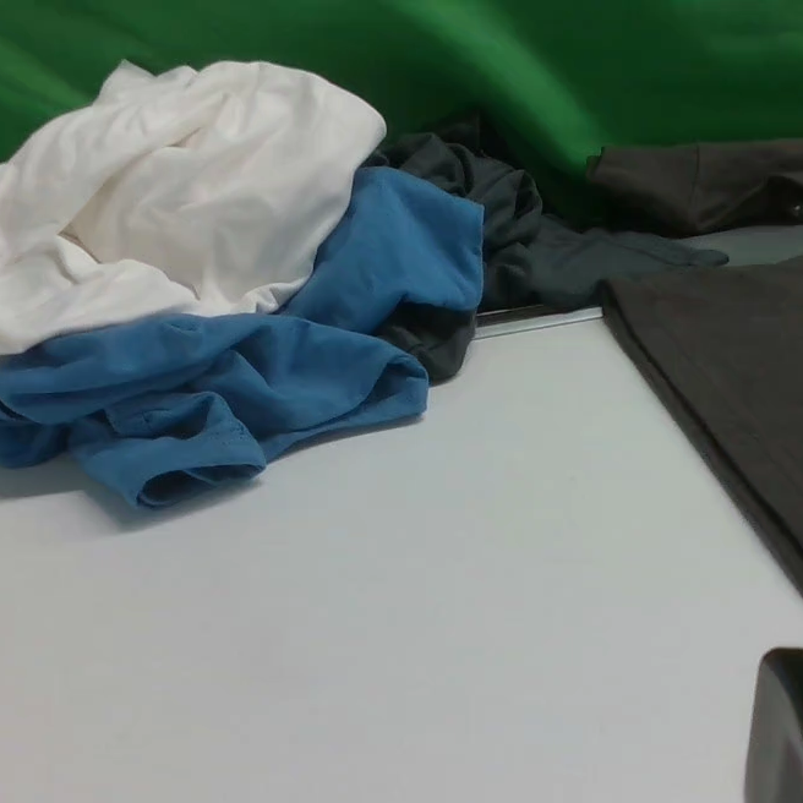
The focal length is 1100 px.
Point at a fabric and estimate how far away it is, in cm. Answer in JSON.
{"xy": [173, 395], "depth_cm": 47.1}
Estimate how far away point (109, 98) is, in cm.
56.9
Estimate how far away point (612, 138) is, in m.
0.666
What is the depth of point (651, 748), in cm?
32.4
